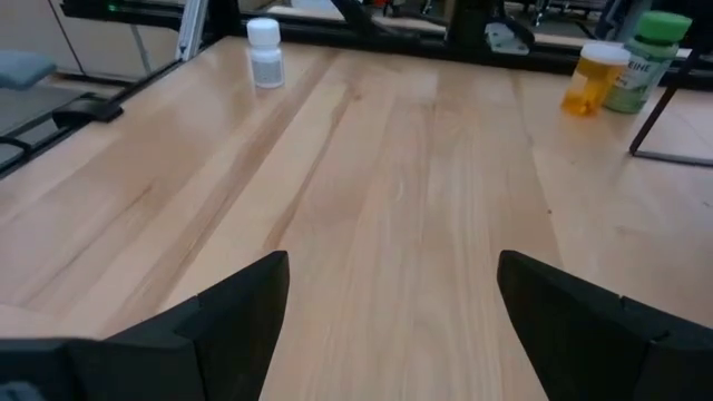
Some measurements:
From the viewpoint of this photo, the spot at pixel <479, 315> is 8.2 in away.
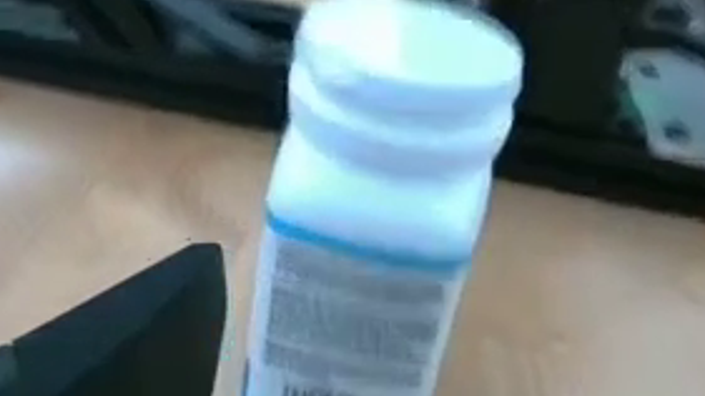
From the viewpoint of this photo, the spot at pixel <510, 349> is 7.8 in away.
